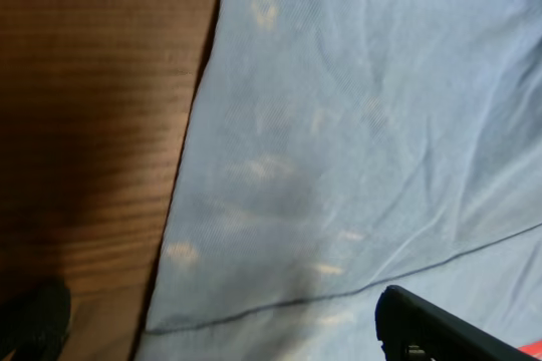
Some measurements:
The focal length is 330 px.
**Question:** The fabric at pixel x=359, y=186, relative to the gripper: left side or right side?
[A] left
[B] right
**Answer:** B

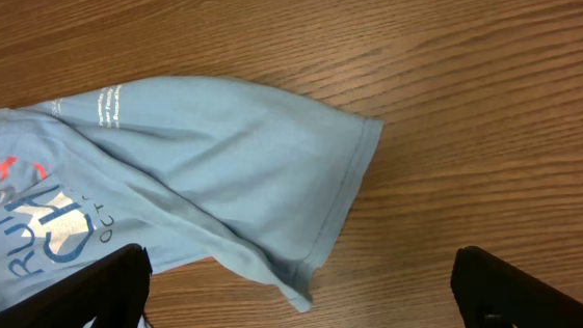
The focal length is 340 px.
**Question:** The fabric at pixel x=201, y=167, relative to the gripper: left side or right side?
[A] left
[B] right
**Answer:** A

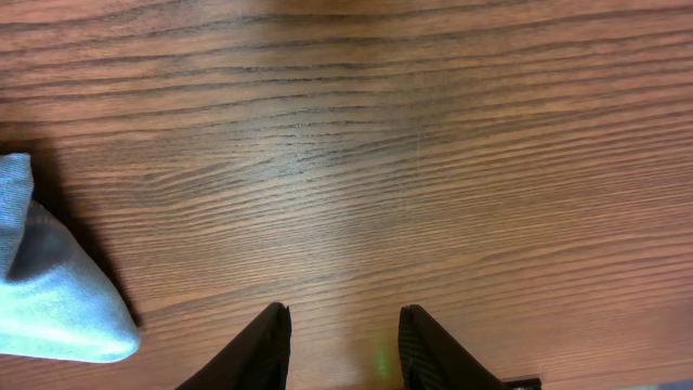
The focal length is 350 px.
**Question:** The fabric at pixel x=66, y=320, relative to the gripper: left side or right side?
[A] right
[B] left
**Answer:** B

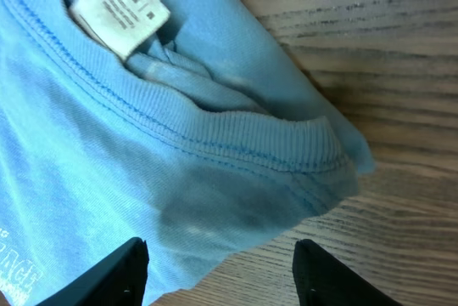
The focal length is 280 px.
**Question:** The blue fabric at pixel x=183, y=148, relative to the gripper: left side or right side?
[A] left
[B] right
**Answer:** A

